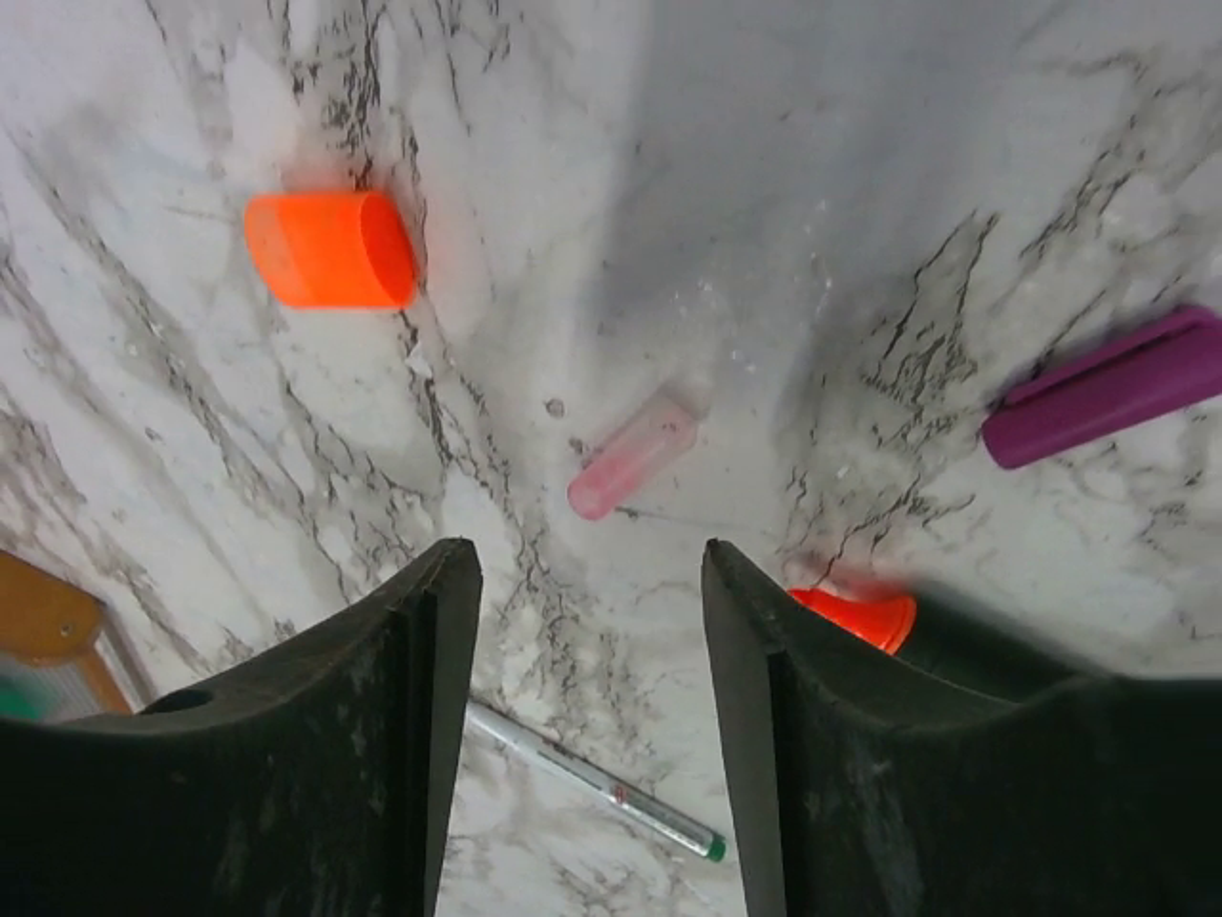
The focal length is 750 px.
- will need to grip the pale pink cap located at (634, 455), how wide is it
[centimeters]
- 1.6 centimeters
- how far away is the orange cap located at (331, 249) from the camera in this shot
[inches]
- 6.1 inches
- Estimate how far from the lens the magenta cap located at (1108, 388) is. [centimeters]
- 12.4 centimeters
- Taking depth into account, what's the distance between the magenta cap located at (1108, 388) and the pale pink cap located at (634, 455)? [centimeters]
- 9.9 centimeters
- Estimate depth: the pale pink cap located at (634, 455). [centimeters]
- 18.4 centimeters
